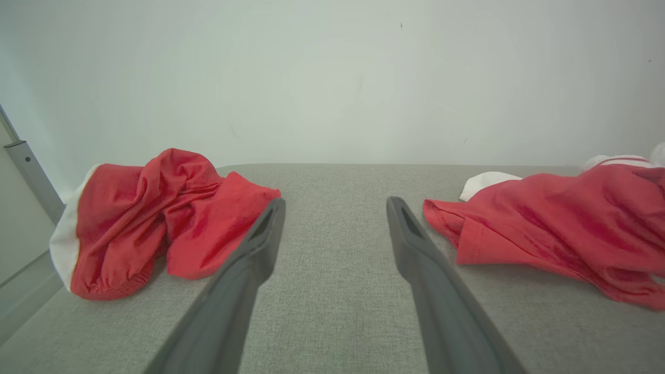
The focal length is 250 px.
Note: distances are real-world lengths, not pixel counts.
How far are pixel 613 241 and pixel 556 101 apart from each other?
538mm

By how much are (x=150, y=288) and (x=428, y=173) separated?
42.4 centimetres

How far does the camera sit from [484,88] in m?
0.575

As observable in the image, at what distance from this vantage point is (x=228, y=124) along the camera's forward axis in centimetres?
65.7

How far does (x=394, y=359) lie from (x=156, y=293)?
0.232 meters

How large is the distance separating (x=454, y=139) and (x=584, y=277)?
1.570ft

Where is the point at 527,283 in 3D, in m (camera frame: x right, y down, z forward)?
(0.186, 0.081, 0.235)

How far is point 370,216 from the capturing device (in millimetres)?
330

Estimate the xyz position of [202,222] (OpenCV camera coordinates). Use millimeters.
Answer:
(-140, 24, 272)

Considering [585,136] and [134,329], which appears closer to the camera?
[134,329]

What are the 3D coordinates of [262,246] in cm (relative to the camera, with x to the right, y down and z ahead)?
(-2.4, 1.6, 8.6)

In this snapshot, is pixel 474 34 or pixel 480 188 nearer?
pixel 480 188

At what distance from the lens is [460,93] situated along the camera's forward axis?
0.585 m

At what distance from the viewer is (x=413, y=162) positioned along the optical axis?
67.1 cm

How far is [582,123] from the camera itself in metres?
0.593

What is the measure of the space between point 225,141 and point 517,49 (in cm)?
72.9

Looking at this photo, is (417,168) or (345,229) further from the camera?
(417,168)

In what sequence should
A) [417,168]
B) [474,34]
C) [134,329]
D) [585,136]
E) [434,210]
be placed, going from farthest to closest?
[585,136] → [474,34] → [417,168] → [434,210] → [134,329]

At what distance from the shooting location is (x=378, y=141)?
65.1 centimetres

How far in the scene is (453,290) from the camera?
7.3 cm

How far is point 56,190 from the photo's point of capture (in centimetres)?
74.9

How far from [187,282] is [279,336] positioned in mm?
118

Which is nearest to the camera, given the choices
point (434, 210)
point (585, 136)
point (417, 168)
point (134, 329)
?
point (134, 329)
